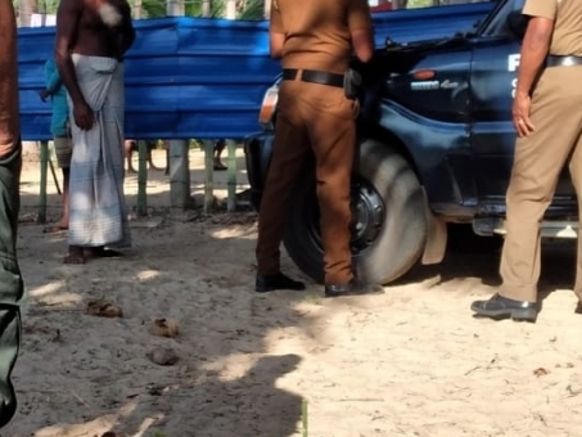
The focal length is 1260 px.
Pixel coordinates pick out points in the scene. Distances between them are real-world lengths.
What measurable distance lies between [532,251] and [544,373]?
854 millimetres

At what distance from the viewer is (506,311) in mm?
5755

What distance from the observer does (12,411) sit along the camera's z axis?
249 centimetres

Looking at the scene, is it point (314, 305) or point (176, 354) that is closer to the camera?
point (176, 354)

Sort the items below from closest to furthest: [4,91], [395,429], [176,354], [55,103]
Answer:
[4,91], [395,429], [176,354], [55,103]

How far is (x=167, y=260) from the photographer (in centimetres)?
770

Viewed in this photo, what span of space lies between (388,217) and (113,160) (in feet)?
6.05

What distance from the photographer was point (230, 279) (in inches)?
277

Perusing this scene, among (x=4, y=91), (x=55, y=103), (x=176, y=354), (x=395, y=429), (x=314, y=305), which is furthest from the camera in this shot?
(x=55, y=103)

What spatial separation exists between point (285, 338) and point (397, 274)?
106 centimetres

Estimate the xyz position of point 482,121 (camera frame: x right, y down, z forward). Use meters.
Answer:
(0.95, -0.48, 6.19)

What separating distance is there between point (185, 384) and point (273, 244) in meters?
1.80

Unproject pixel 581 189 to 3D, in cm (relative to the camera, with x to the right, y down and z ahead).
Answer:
(130, -13, 557)

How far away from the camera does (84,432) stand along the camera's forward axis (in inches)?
170

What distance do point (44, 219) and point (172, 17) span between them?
1.91 m

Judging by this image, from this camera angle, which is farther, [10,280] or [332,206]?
[332,206]

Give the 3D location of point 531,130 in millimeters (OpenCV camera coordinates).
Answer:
(1080, -396, 5618)

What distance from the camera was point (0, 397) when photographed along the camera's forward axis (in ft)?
7.91

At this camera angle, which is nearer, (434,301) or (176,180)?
(434,301)

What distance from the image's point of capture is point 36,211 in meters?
10.8

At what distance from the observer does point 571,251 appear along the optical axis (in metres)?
7.52

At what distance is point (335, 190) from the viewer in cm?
639

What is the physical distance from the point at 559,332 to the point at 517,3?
1.64m
